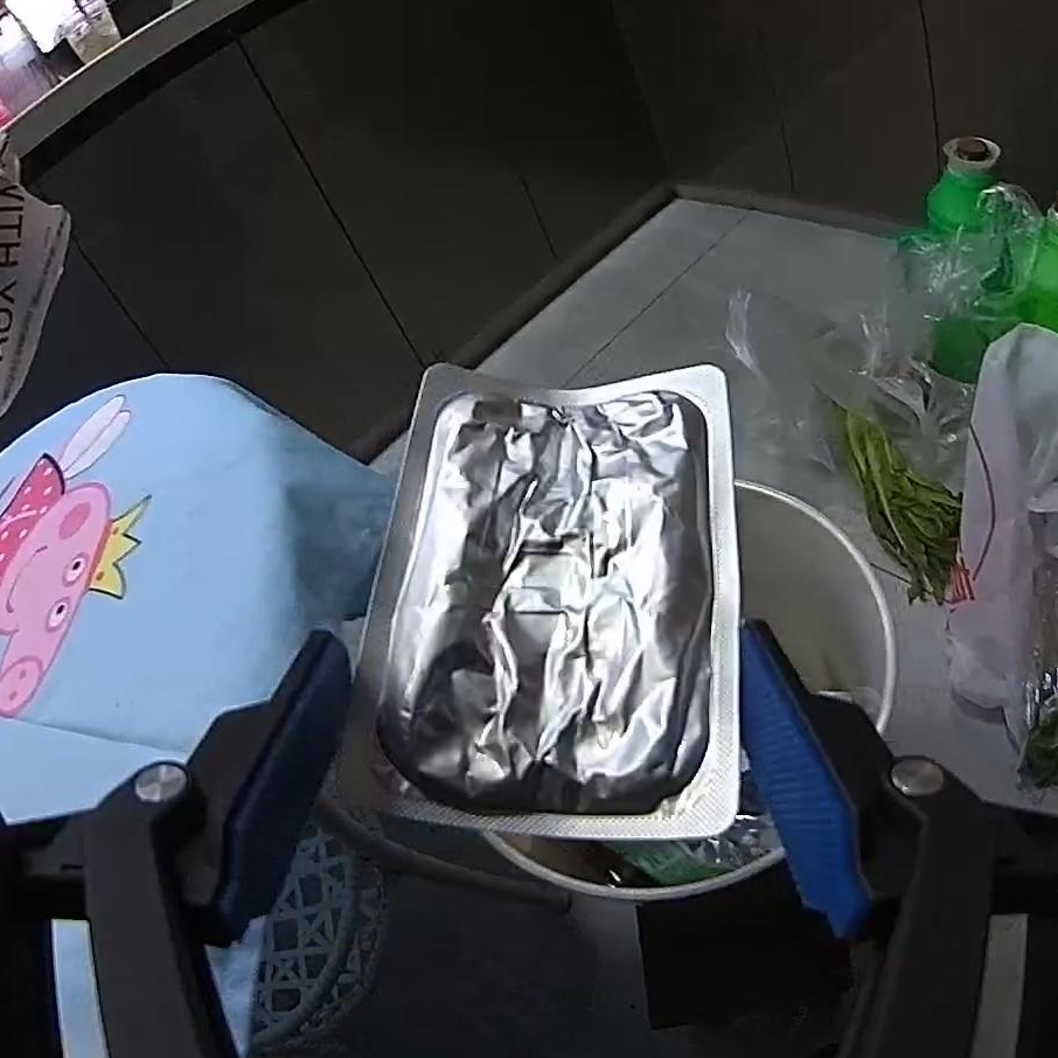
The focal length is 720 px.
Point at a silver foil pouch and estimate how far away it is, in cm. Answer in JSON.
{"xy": [558, 601], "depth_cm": 12.0}
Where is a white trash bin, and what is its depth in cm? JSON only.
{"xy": [874, 613], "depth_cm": 26.8}
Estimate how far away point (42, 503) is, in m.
0.379
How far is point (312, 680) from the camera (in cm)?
9.9
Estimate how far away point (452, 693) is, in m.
0.111
